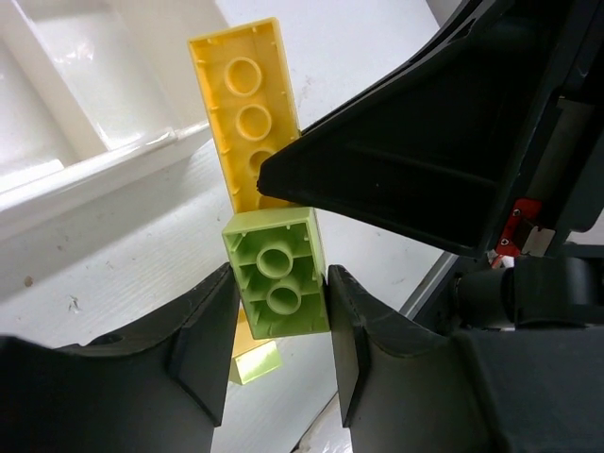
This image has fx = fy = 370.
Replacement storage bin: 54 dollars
(1) What's the distance from my viewpoint to the light green brick seen at (276, 284) (m)? A rough figure will do.
Solution: Approximately 0.14m.
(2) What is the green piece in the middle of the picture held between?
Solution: The black gripper fingers
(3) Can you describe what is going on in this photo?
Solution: A black gripper is holding toy building bricks, one light green and one yellow, above a pale surface. More yellow and light green bricks lie below them, and a white divided container sits at the upper left. Other dark parts of the equipment fill the right side of the view.
(4) For this image, determine the depth of point (420, 112). (in m) A rough figure will do.
Solution: Approximately 0.11m.
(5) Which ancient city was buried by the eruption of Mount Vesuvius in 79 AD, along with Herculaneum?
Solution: Pompeii
(6) Judging from the image, how far is the light green brick seen at (276, 284) from point (72, 78) (m)? A rough figure will do.
Solution: Approximately 0.21m.
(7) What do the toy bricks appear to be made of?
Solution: They appear to be made of plastic.
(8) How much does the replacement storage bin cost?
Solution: 54 dollars
